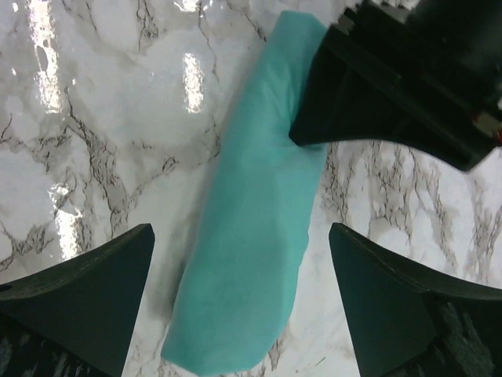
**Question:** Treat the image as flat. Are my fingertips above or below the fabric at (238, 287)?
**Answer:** above

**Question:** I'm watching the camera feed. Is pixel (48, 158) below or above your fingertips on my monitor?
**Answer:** above

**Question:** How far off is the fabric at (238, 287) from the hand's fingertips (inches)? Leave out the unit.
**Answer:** 2.3

